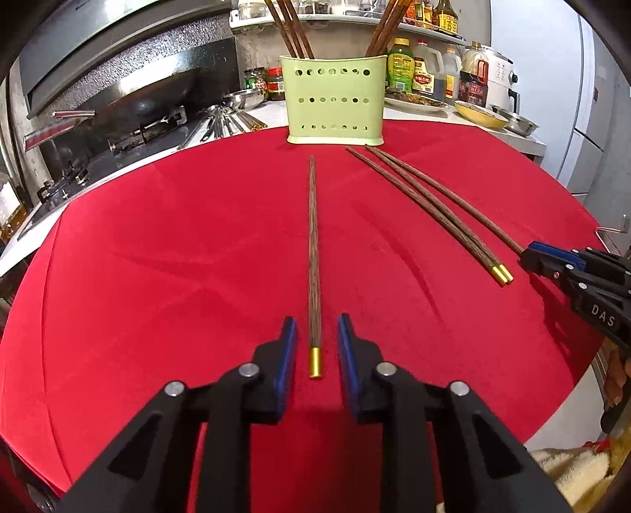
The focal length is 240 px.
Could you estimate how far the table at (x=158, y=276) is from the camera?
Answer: 16.4 cm
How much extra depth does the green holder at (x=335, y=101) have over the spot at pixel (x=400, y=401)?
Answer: 20.8 cm
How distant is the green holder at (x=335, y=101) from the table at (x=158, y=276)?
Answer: 29.2 cm
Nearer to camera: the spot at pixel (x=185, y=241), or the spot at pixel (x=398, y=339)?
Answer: the spot at pixel (x=398, y=339)
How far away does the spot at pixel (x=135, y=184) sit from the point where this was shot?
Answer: 29.6 cm
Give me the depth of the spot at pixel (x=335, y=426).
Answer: 9.7 cm
